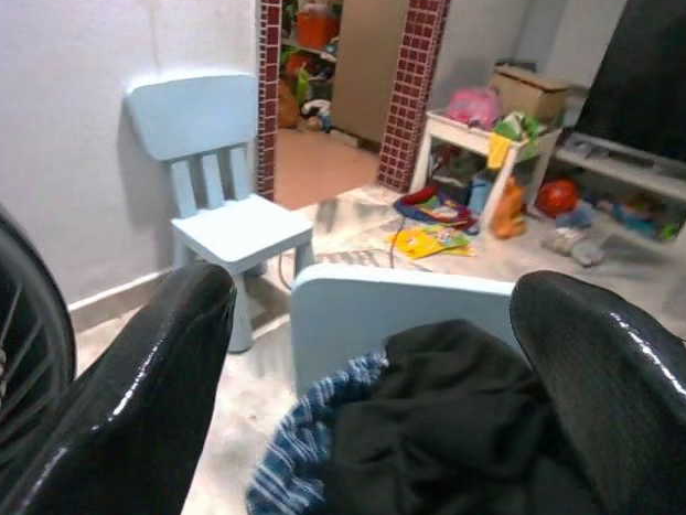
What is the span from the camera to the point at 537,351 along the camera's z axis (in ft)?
0.304

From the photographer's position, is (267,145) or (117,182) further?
(267,145)

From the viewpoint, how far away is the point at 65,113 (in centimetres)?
96.6

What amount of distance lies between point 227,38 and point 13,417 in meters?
1.128

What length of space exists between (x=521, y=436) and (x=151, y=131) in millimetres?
1061

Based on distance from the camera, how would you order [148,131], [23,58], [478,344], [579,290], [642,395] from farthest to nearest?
1. [148,131]
2. [23,58]
3. [478,344]
4. [579,290]
5. [642,395]

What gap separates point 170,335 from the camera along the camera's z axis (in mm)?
69

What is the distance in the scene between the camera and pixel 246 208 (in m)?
1.289

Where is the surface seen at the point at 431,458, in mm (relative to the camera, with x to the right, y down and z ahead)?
(54, 123, 275)

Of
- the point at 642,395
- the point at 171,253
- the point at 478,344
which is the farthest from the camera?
the point at 171,253

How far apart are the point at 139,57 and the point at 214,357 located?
1.147 m

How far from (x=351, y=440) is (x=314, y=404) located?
0.229 ft

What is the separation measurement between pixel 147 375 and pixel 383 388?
32.5 centimetres

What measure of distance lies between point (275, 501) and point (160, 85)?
102.4 centimetres

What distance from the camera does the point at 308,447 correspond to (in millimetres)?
338

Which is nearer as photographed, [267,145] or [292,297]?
[292,297]

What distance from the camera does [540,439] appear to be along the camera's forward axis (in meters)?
0.295

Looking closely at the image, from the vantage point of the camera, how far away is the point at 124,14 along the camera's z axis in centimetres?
97.5

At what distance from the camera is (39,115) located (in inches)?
36.80

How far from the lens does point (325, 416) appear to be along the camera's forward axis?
35.9 cm

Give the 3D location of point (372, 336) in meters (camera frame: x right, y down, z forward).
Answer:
(0.031, 0.083, 0.474)

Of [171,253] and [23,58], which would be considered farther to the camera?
[171,253]

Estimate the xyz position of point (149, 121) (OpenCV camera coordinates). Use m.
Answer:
(-0.458, -0.321, 1.069)
